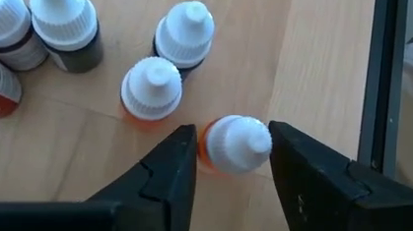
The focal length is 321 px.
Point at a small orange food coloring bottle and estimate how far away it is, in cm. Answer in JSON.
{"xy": [235, 144], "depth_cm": 8.5}
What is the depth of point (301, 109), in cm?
13.7
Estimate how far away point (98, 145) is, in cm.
11.5
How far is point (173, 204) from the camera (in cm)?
6.6
